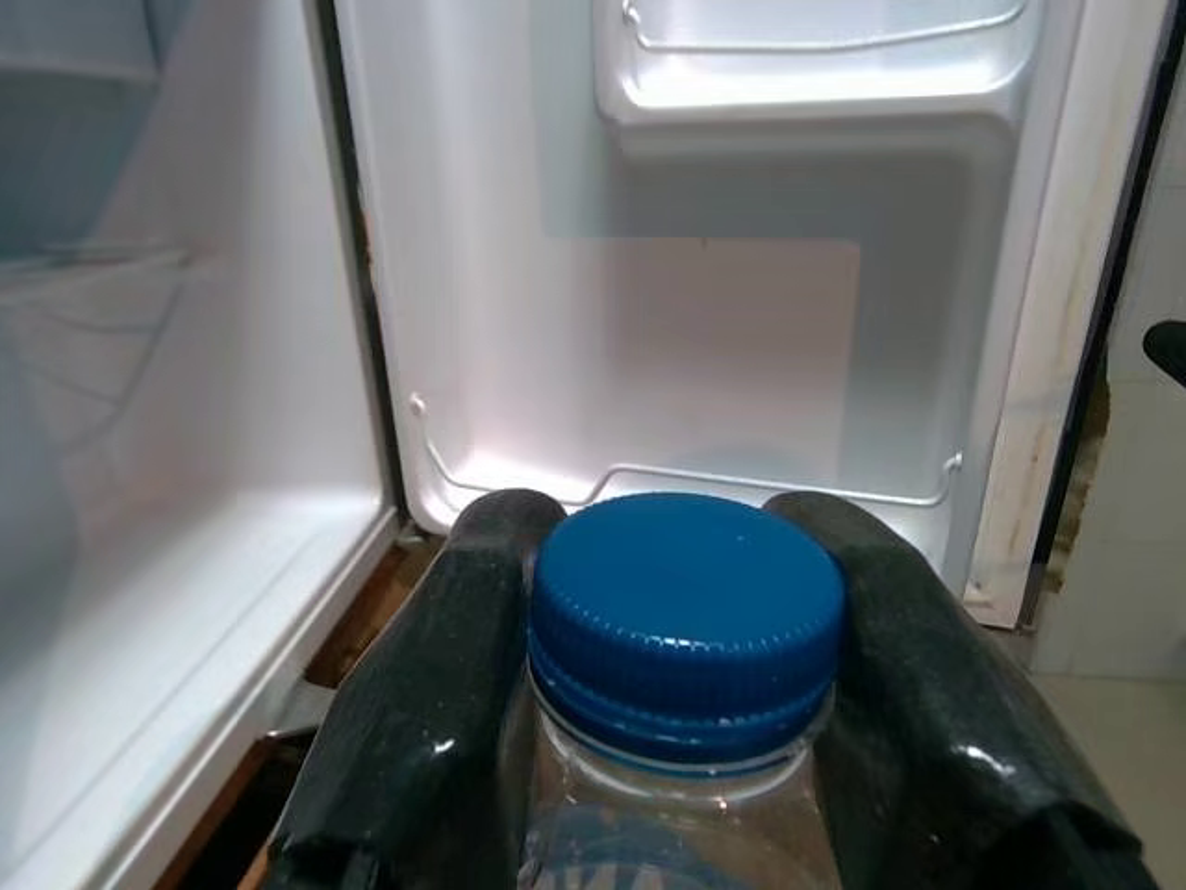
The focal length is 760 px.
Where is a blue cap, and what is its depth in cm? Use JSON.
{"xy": [690, 610], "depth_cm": 6.4}
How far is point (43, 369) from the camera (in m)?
0.444
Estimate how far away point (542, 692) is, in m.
0.068
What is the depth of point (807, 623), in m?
0.063
